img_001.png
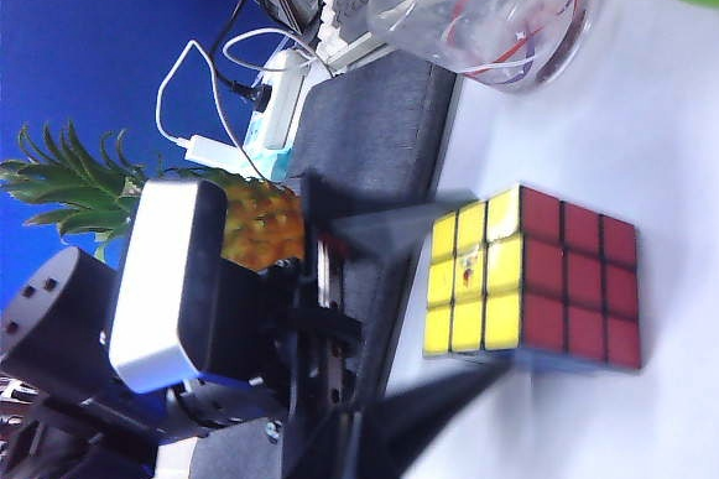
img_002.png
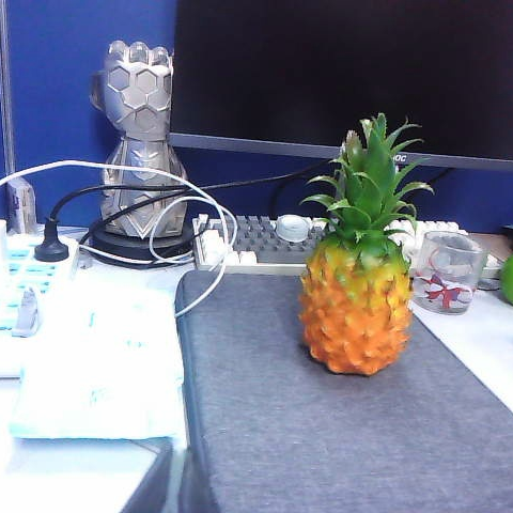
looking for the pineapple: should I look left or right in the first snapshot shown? left
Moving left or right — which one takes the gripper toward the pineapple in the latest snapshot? right
